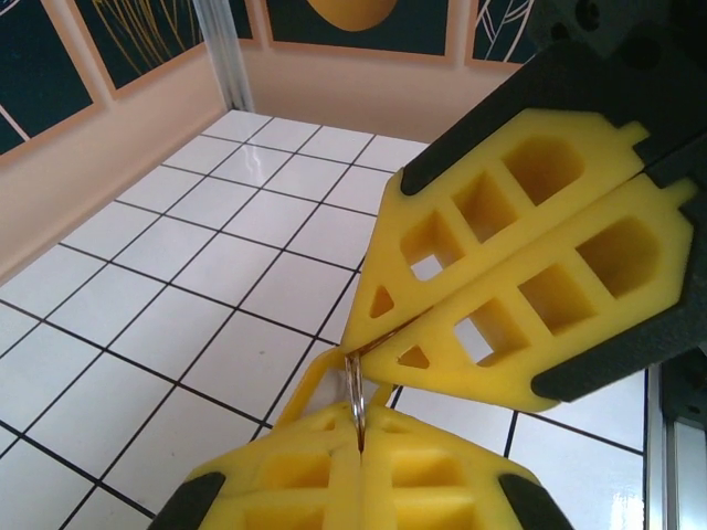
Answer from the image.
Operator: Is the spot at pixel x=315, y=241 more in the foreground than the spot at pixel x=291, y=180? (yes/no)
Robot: yes
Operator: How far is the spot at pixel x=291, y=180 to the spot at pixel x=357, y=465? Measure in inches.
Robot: 23.8
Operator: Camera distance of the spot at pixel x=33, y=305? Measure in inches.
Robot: 20.0
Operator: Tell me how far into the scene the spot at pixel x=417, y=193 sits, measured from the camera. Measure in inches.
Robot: 3.3
